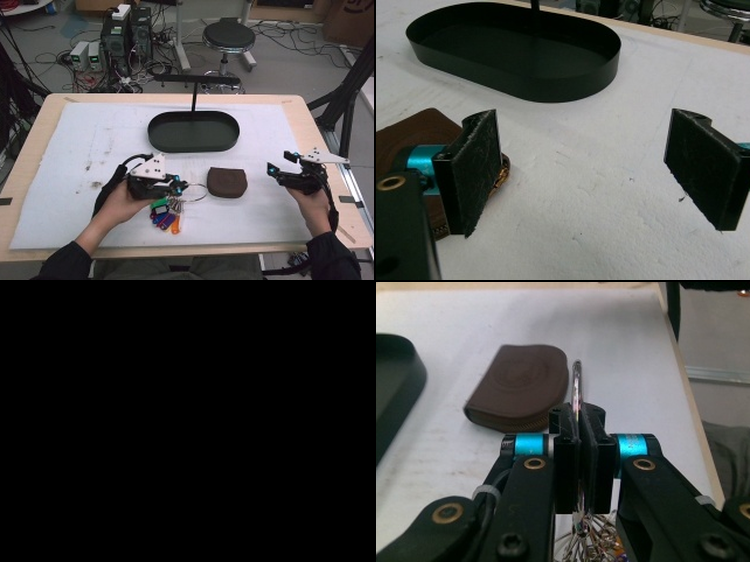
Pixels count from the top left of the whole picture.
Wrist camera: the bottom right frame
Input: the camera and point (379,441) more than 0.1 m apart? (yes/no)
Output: Yes
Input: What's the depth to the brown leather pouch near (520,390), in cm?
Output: 23.2
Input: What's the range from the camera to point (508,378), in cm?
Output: 24.4
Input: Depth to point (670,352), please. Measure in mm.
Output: 303
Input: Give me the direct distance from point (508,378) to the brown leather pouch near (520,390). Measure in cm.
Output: 2.2
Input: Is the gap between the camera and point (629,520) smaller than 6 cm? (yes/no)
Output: No
